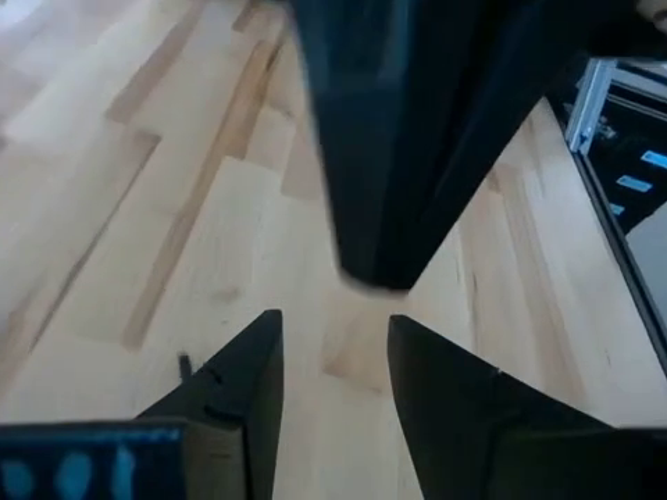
Query: What margin of depth does the point at x=509, y=197 have over the point at x=97, y=150? Tell me briefly.
Result: Approximately 11.5cm.
Query: What margin of depth does the point at x=46, y=154 have over the point at x=243, y=434? Tell me briefly.
Result: Approximately 20.2cm.
Query: distance from camera to the point at x=214, y=113? Tell me briefly.
Result: Its depth is about 33.8cm.
Query: Camera distance of the point at x=609, y=310? Tell me briefly.
Result: Approximately 33.6cm.
